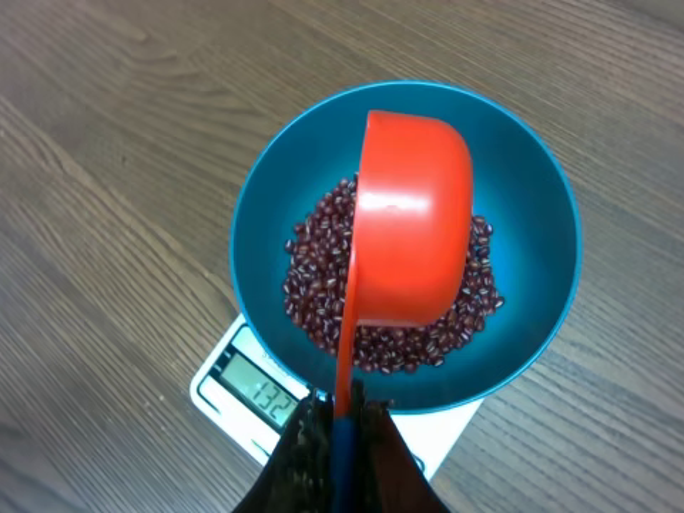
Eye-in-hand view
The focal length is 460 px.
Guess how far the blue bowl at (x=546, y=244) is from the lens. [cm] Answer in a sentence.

The z-distance from the camera to the blue bowl at (x=546, y=244) is 23.2 cm.

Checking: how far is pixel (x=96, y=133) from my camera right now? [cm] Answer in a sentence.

From where the picture was taken, pixel (x=96, y=133) is about 38.6 cm away.

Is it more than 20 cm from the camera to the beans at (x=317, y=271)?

Yes.

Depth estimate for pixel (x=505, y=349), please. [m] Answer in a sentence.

Pixel (x=505, y=349) appears at a camera distance of 0.229 m.

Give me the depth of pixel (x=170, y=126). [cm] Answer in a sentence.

Pixel (x=170, y=126) sits 37.9 cm from the camera.

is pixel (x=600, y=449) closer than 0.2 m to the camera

No.

